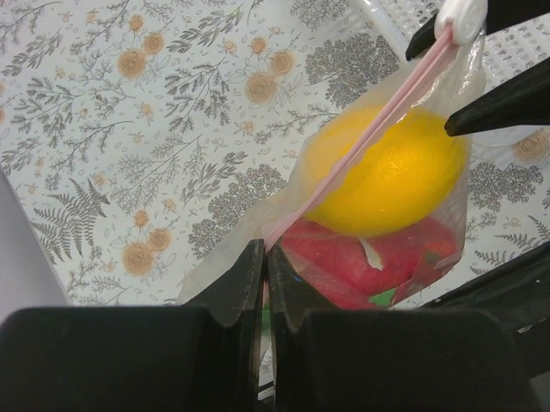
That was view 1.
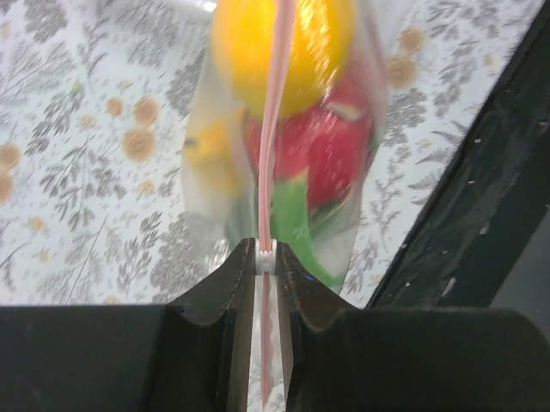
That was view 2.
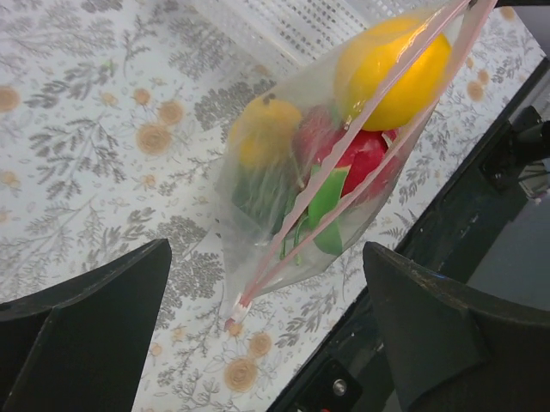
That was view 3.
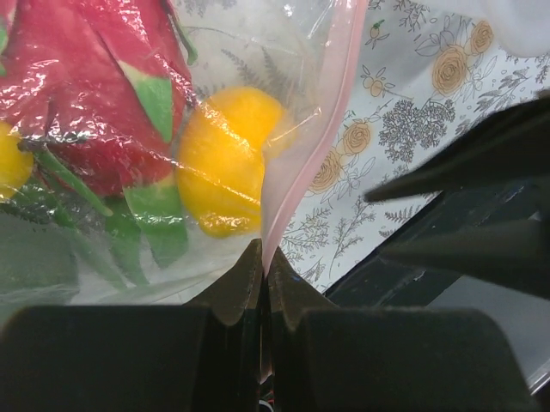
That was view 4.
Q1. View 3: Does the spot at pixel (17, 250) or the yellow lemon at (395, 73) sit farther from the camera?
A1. The spot at pixel (17, 250).

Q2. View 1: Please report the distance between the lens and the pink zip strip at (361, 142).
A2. 12.6 cm.

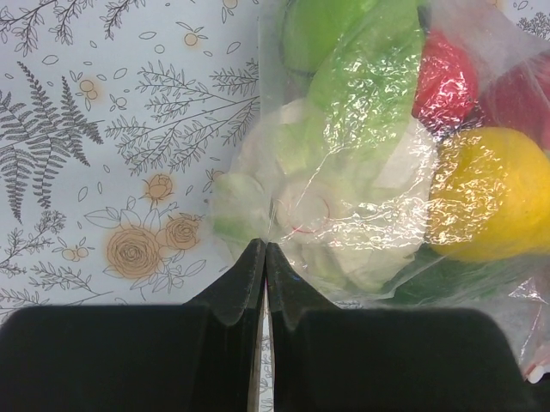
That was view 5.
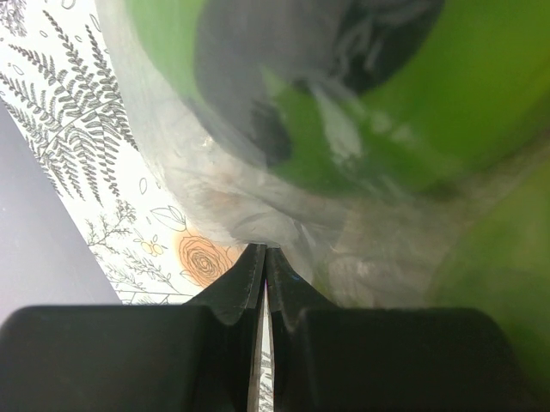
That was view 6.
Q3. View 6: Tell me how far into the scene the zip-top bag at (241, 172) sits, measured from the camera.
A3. 16.0 cm.

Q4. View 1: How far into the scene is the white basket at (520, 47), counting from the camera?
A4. 38.3 cm.

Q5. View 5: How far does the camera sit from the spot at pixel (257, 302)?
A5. 8.4 cm.

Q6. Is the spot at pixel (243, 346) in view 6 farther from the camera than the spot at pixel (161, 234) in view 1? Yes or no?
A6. No.

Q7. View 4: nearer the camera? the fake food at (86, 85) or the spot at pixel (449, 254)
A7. The spot at pixel (449, 254).

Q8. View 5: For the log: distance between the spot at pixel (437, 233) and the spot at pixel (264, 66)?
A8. 15.7 cm.

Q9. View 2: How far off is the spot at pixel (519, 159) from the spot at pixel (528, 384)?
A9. 47.5 cm.

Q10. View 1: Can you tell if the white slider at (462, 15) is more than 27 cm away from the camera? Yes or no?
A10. No.

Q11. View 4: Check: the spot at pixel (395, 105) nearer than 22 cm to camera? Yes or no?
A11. No.

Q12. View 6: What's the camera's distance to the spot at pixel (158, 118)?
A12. 16.4 cm.

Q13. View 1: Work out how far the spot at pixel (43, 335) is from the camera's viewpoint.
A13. 3.2 cm.

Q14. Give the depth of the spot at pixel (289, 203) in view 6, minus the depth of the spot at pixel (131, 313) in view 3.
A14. 4.7 cm.

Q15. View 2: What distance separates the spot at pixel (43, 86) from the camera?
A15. 40.5 cm.

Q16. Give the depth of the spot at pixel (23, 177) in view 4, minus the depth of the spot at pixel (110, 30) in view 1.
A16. -25.2 cm.

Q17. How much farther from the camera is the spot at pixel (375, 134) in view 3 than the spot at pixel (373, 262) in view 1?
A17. 4.2 cm.

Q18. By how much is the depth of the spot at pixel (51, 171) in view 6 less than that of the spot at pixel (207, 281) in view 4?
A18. 4.8 cm.

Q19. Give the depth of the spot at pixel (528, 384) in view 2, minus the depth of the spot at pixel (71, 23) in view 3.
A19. -36.6 cm.

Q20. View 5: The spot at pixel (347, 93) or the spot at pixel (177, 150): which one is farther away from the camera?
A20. The spot at pixel (177, 150).

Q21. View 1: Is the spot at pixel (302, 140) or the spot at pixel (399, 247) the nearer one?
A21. The spot at pixel (399, 247).

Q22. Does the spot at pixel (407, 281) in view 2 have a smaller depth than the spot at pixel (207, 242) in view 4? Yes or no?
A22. No.

